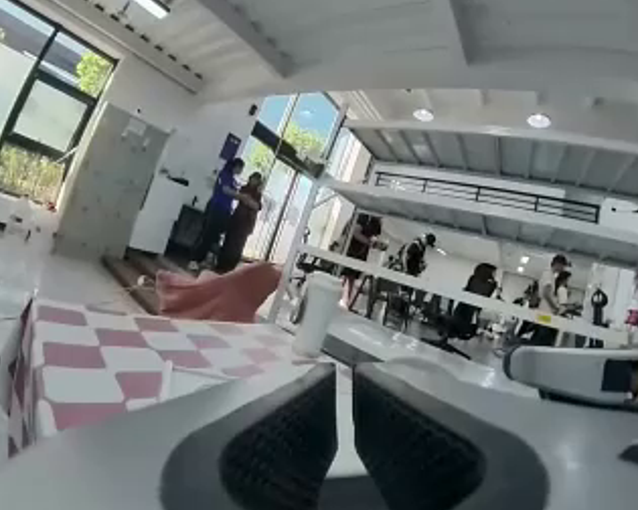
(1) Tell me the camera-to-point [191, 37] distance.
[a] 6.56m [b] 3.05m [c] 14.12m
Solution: [b] 3.05m
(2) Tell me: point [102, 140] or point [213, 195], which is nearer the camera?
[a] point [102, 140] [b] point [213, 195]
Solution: [a] point [102, 140]
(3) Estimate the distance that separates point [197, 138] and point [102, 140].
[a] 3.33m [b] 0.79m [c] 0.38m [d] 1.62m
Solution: [d] 1.62m
